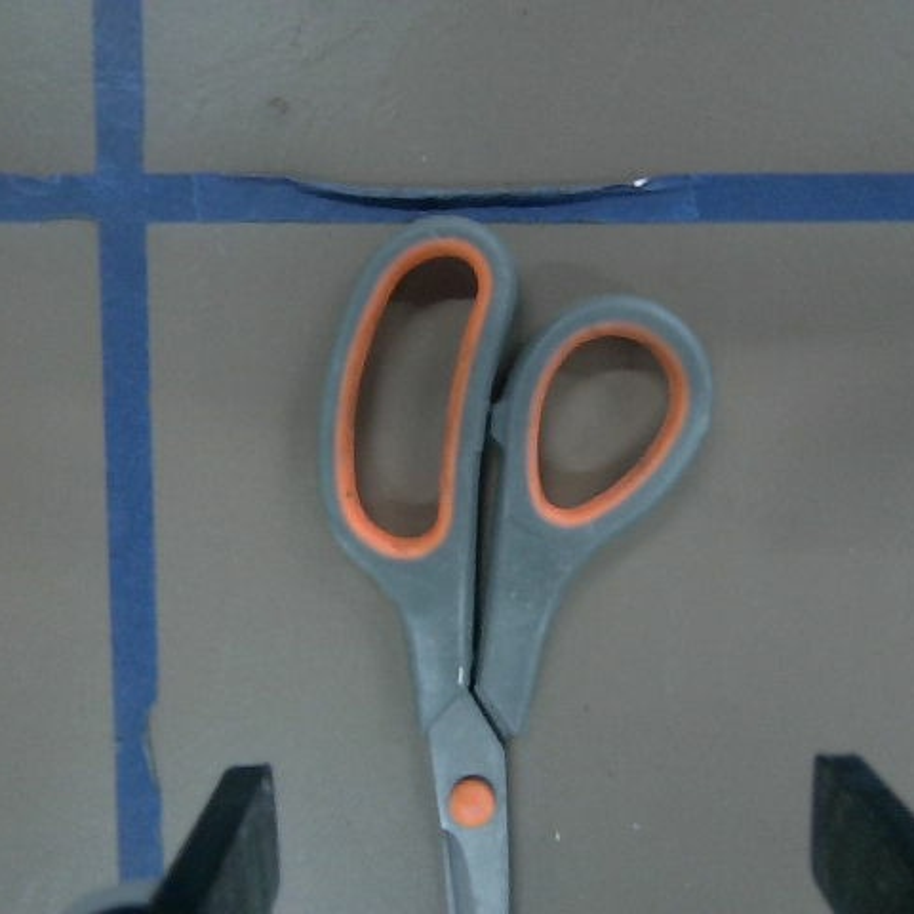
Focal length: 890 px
[request] Is the blue tape grid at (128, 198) closer to the image's right edge than to its left edge?
[reply] No.
[request] When passing the handle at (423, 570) over to the blue tape grid, does the object travel rightward in the photo?
[reply] No.
[request] If a horizontal line sweeps down the photo from its top edge, which would it touch first, the handle or the blue tape grid?
[reply] The blue tape grid.
